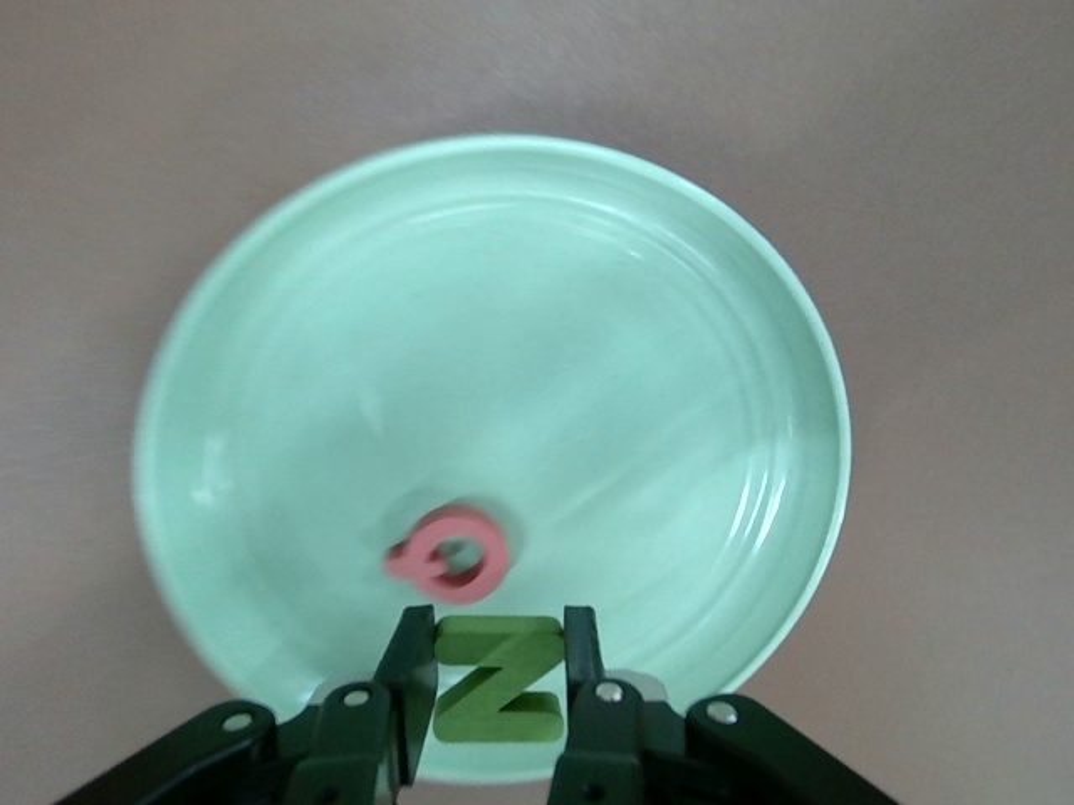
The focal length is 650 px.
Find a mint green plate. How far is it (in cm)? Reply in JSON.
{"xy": [524, 327], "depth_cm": 19.0}
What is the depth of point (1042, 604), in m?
0.25
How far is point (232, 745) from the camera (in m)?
0.10
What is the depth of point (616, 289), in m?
0.19
